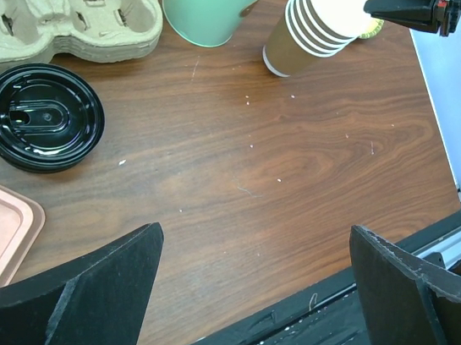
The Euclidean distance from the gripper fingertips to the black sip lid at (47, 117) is 10.4 in.
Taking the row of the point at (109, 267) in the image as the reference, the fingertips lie above it.
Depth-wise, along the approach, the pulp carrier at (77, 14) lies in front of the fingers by 11.3 in.
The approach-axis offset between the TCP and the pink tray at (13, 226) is 3.6 in.
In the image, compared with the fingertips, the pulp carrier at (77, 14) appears higher.
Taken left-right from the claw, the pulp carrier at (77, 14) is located 7.9 in left.
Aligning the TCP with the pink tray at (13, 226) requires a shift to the left.
